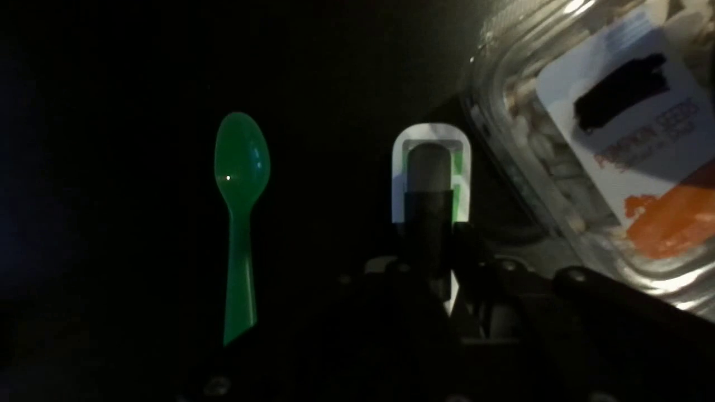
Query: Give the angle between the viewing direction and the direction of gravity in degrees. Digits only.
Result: 8
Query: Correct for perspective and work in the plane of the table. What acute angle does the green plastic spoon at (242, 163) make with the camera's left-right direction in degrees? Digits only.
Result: 90
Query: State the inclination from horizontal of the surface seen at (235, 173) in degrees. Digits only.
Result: 3
